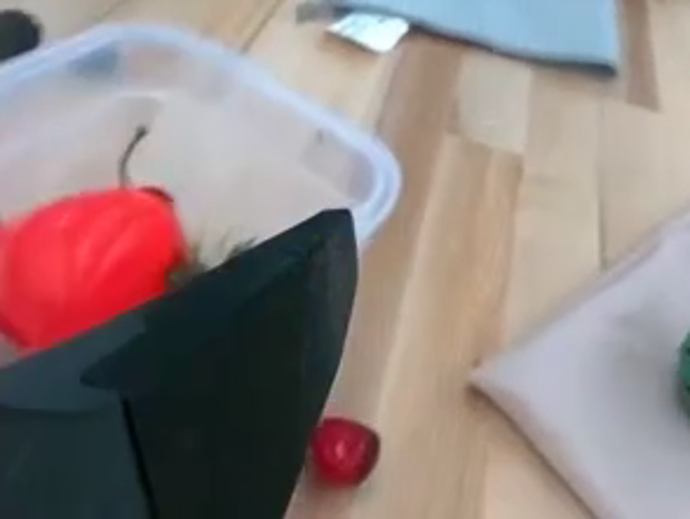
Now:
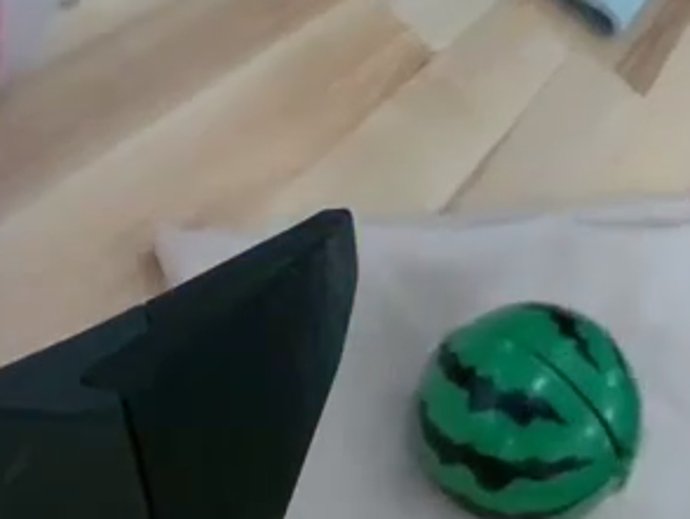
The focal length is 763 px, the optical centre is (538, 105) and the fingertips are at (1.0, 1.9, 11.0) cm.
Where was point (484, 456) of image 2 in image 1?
out of view
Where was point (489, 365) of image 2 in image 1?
out of view
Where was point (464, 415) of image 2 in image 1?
out of view
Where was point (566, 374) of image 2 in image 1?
out of view
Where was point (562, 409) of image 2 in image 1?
out of view
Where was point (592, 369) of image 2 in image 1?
out of view
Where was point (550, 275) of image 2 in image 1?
out of view
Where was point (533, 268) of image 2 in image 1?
[684, 276]
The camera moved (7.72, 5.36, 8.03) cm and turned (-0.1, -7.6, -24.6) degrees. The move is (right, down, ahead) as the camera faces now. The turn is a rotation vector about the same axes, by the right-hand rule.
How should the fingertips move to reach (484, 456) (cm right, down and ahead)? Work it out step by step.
Match in image 1: out of view, so can't triangulate
Depth ≈ 18.5 cm
Right of the camera = (x - centre x) · depth / focal length = (484 - 538) · 18.5 / 763 = -1.3 cm
Down from the camera = (y - centre y) · depth / focal length = (456 - 105) · 18.5 / 763 = 8.5 cm
Offset = (right, down, depth) - fingertips = (-1.3, 8.5, 18.5) - (1.0, 1.9, 11.0) = (-2.3, 6.6, 7.5) cm
Is that point where the fingertips would close? no
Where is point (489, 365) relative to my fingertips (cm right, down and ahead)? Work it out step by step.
Match in image 1: out of view, so can't triangulate
Depth ≈ 19.5 cm
Right of the camera = (x - centre x) · depth / focal length = (489 - 538) · 19.5 / 763 = -1.3 cm
Down from the camera = (y - centre y) · depth / focal length = (365 - 105) · 19.5 / 763 = 6.6 cm
Offset = (right, down, depth) - fingertips = (-1.3, 6.6, 19.5) - (1.0, 1.9, 11.0) = (-2.3, 4.7, 8.5) cm
Is that point where the fingertips would close? no
